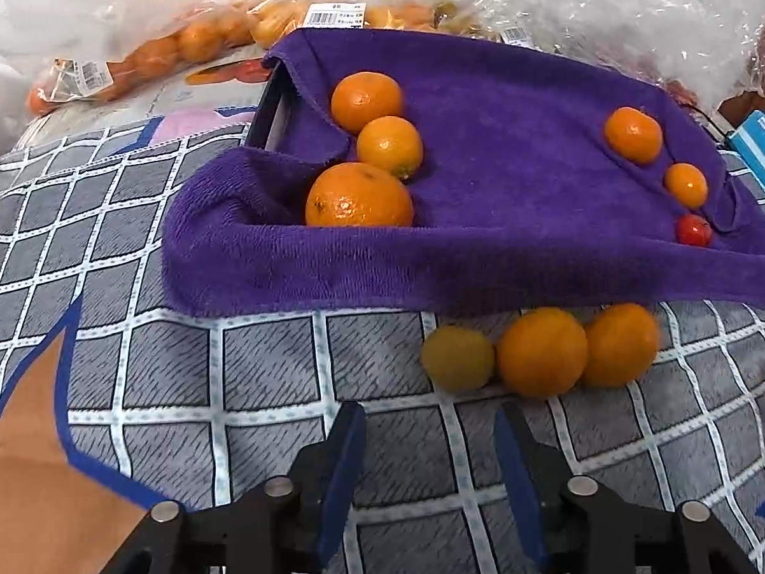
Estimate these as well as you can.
Rotate the picture so its left edge becomes the top. Is the small red fruit at (692,228) now below or above the brownish-green round fruit at (459,357)?
Below.
With only rightward moves allowed in the camera's view, which of the brownish-green round fruit at (459,357) or the small red fruit at (692,228) should be moved to close the gap between them?
The brownish-green round fruit.
Assuming they are the same real size, which would fill more of this camera's frame, the small red fruit at (692,228) or the brownish-green round fruit at (459,357)?
The brownish-green round fruit.
If objects were handed over in order from the top of the image to the bottom, which of the brownish-green round fruit at (459,357) or the small red fruit at (692,228) would be handed over last?
The brownish-green round fruit.
